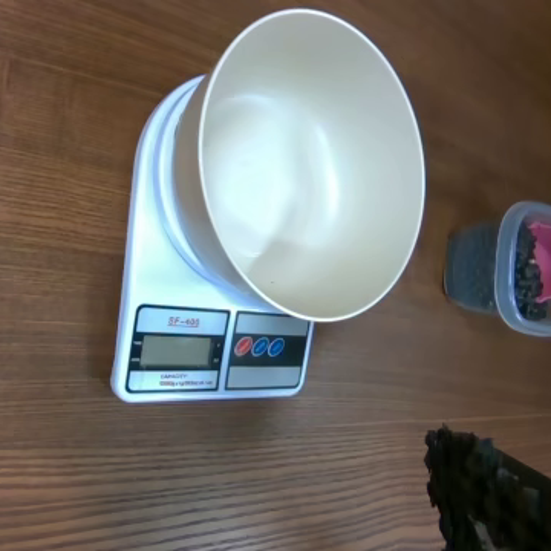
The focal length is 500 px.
Determine whether the display is within 10 cm of the end-effector fingertips.
Options: Yes | No
No
How far must the jaws travel forward to reach the level of the scale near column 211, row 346?
Options: 12.0 cm | 20.4 cm | 4.2 cm | 7.1 cm
20.4 cm
